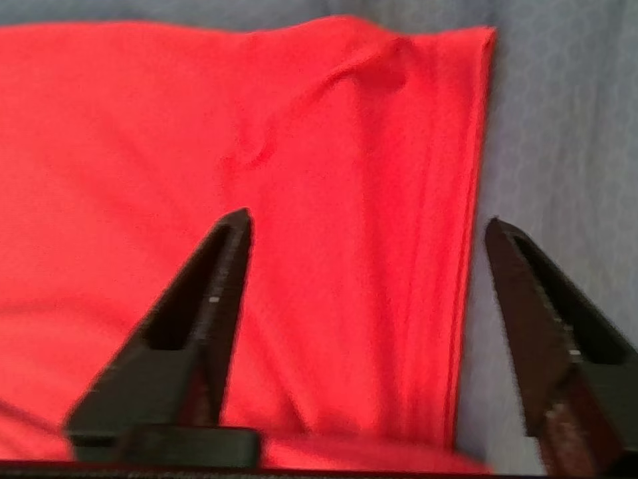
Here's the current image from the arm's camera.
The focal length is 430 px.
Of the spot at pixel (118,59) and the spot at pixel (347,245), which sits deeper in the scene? the spot at pixel (118,59)
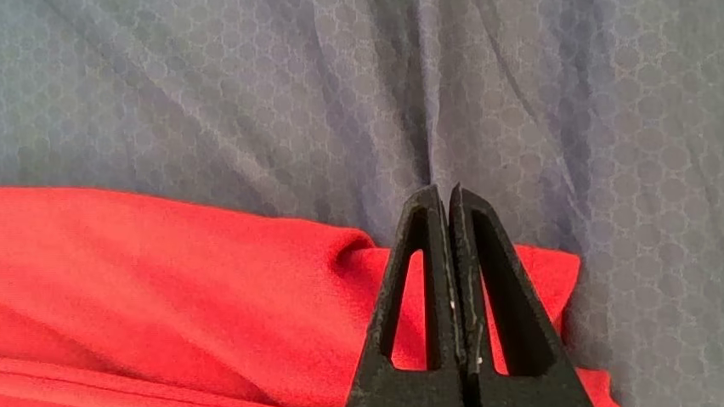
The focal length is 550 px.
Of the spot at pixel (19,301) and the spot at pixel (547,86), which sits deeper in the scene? the spot at pixel (19,301)
